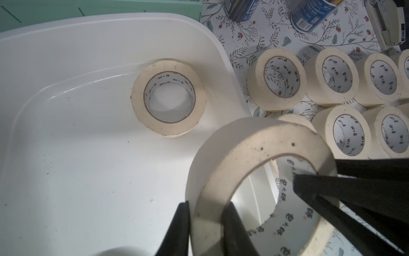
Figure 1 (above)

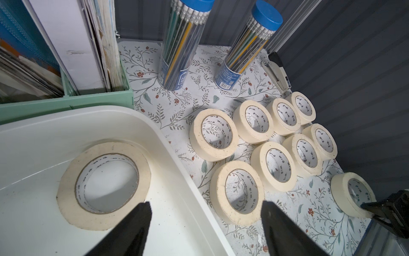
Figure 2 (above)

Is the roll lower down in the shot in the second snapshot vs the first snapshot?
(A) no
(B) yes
B
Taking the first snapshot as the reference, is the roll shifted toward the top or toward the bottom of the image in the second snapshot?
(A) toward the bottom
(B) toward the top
A
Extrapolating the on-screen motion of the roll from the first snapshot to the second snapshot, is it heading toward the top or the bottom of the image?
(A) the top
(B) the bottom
B
